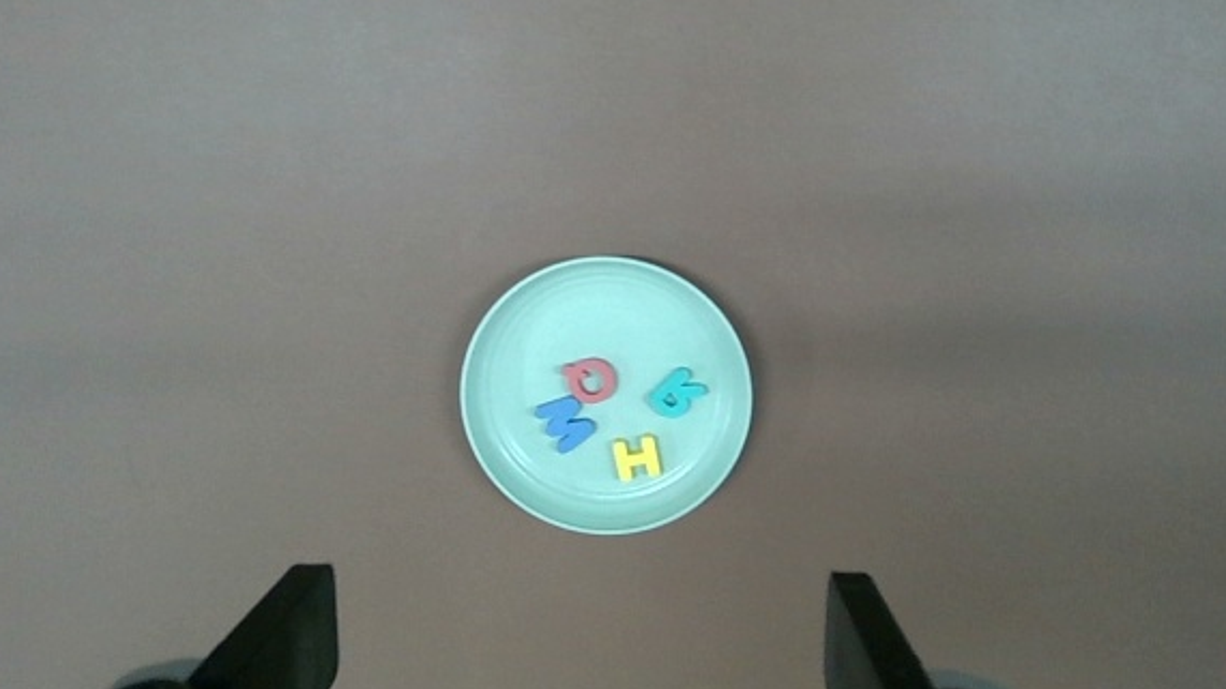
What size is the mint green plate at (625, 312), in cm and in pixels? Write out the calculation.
True span ~ 20.2 cm
Edge pixels: (460, 396), (750, 396)
Apparent span = 750 - 460 = 290 px
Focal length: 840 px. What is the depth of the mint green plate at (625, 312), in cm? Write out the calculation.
Distance = focal length * true span / apparent span = 840 * 20.2 / 290 = 58.5 cm
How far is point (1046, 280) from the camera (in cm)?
57.9
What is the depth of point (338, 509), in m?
0.615
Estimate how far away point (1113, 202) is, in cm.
56.8
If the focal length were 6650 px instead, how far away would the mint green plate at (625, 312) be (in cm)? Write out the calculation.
Distance = focal length * true span / apparent span = 6650 * 20.2 / 290 = 463.2 cm
